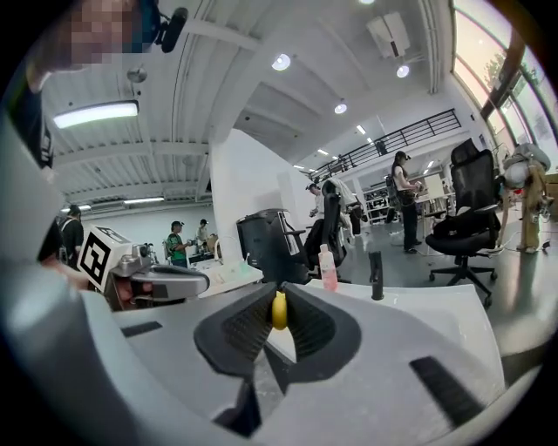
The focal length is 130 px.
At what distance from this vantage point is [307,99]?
12.536ft

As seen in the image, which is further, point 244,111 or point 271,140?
point 271,140

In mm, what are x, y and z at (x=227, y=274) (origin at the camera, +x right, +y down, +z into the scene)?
(-510, 548, 1132)

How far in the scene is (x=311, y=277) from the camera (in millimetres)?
1603

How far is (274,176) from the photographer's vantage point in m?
3.430

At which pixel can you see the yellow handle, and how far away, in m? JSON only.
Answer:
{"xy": [280, 311], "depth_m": 0.089}

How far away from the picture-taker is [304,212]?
9.679 feet

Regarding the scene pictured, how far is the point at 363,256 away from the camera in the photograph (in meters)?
2.180

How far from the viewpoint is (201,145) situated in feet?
6.720

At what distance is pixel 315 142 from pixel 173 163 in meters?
5.961

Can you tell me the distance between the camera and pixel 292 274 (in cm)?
163.0

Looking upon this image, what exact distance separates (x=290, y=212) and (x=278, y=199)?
78.0cm

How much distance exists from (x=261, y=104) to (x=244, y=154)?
101.43 inches

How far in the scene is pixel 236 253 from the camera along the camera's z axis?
176.2 centimetres

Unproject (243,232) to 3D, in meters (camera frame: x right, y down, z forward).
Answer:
(-0.532, 0.209, 1.780)

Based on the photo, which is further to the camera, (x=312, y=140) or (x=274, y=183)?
(x=312, y=140)

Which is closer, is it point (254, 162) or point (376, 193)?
point (254, 162)

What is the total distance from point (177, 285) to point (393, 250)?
282.0 centimetres
